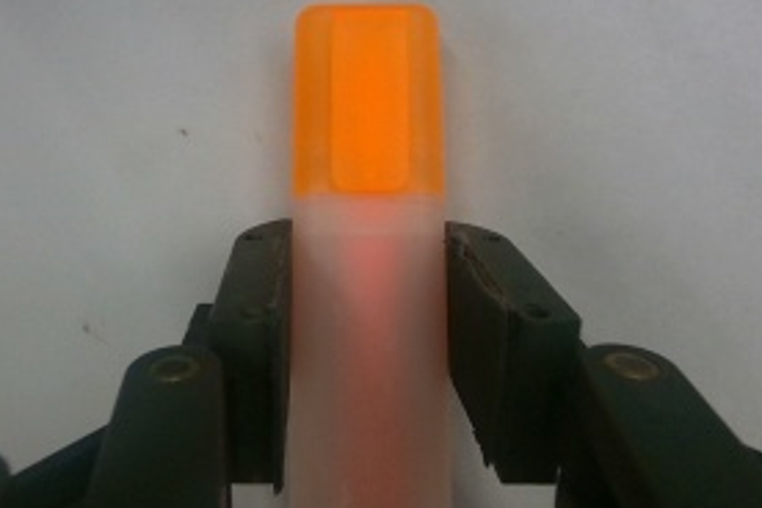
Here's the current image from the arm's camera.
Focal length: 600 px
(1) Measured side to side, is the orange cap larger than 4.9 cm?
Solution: no
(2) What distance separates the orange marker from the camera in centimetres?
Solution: 8.3 cm
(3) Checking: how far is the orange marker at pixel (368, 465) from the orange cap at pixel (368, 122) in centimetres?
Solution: 4.9 cm
